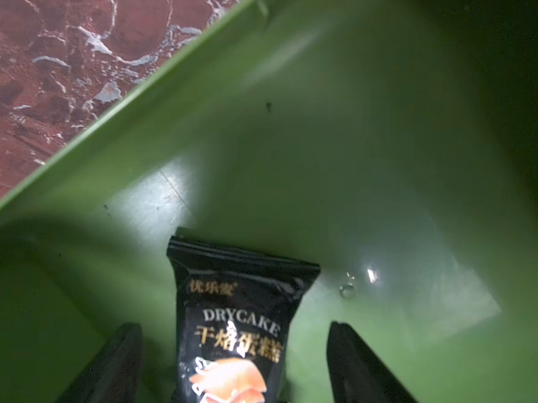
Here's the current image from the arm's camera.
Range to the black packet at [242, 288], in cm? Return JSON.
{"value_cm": 11.0}
